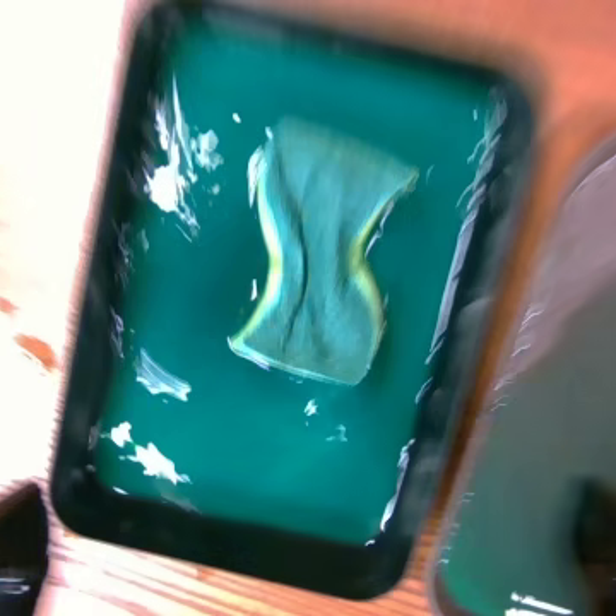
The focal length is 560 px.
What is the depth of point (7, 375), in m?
0.306
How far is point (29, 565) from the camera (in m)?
0.084
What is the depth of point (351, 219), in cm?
25.9
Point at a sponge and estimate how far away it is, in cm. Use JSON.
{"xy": [329, 187], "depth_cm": 25.6}
